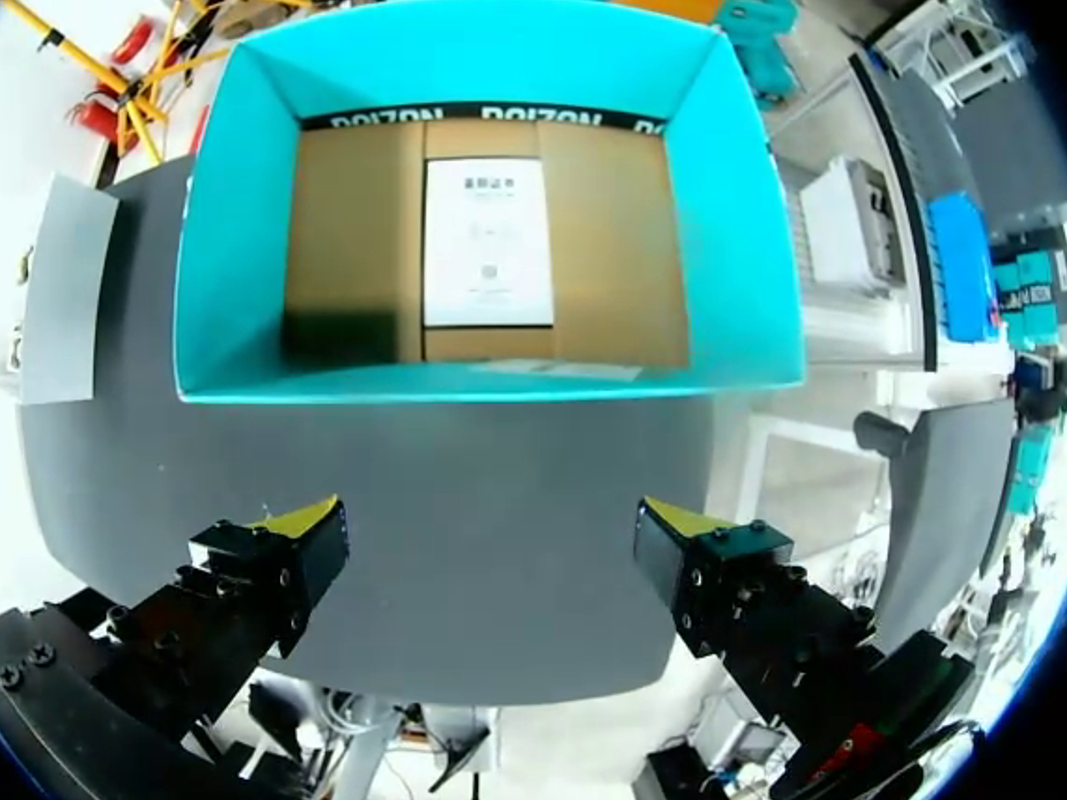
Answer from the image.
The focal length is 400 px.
Estimate the white paper sheet's real width, not how big it looks in the image. In cm, please. No need to be exact. Use a full sentence. In reality, the white paper sheet is 11 centimeters wide.
dist the teal box seen at (213, 206) to the white paper sheet seen at (486, 243)? In cm, please. No need to be exact. Use a full sentence. The straight-line distance between the teal box and the white paper sheet is 23 centimeters.
